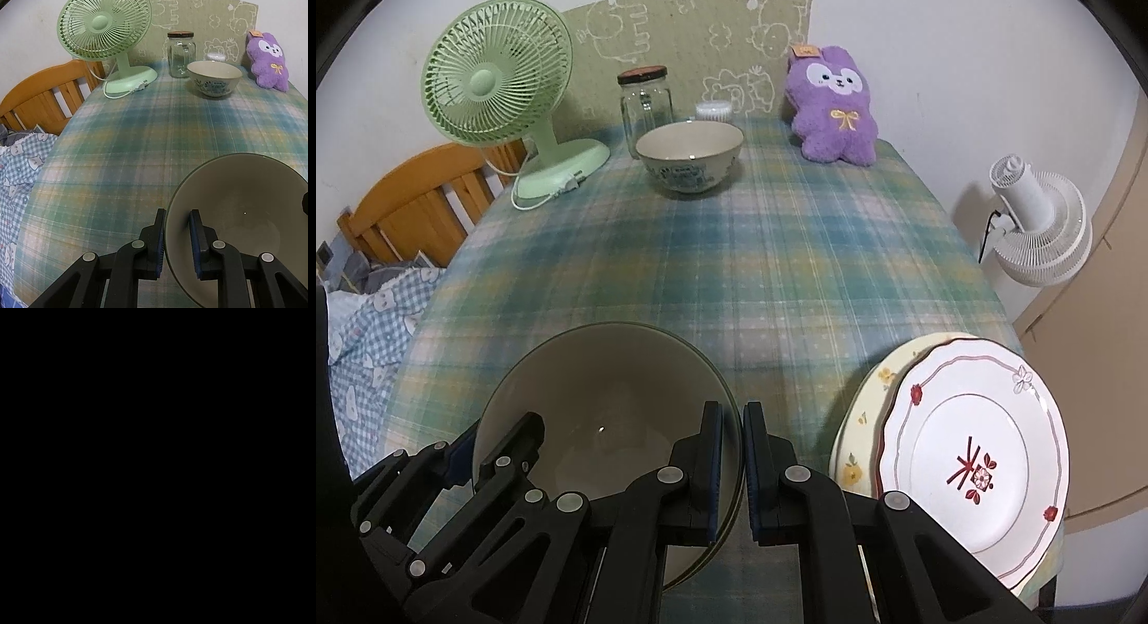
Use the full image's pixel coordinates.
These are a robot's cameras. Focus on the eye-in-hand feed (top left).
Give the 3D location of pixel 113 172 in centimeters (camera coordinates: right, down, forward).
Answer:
(-6.3, 2.7, 24.1)

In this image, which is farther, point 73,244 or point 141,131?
point 141,131

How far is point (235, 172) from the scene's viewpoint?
4.85 inches

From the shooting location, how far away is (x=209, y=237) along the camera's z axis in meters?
0.079

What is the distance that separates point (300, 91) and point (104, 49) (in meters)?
0.757

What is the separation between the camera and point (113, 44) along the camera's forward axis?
29.2cm

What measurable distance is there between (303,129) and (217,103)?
214 mm

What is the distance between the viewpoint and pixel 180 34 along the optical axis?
33.0 cm

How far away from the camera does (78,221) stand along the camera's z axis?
195 millimetres

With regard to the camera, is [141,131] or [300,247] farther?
[141,131]

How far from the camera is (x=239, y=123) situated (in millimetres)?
272

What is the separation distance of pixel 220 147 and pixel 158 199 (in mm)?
129

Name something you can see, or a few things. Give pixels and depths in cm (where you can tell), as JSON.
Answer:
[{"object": "grey bowl", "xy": [240, 198], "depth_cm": 12.5}, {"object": "table", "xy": [149, 135], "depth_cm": 28.2}, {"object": "fan", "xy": [104, 28]}]

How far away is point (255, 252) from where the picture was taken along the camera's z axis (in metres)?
0.107

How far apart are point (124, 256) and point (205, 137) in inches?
9.12

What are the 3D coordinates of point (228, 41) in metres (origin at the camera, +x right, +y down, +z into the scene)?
(0.232, -0.400, 0.412)

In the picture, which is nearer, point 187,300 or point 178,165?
point 187,300

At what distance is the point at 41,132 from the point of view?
0.760 metres
